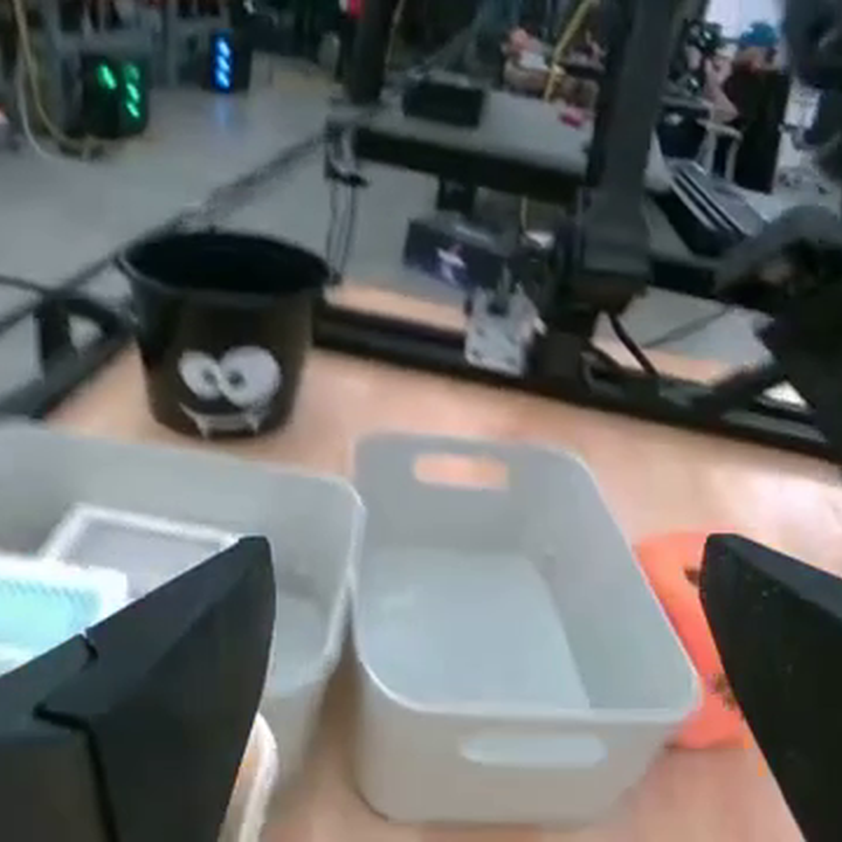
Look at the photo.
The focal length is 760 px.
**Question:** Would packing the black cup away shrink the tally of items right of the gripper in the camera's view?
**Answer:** No

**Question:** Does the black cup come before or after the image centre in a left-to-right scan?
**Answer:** Before

